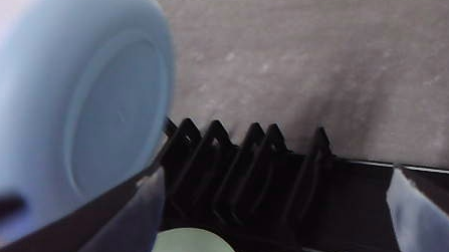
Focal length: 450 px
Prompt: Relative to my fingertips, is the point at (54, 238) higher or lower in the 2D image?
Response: In the 2D image, the point at (54, 238) appears lower than the fingertips.

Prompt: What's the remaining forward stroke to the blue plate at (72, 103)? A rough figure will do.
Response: Around 15 cm to go.

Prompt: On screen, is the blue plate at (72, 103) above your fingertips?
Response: Yes.

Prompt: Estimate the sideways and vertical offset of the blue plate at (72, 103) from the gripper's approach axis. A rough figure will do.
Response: Move the gripper 13 cm to the left and 4 cm down.

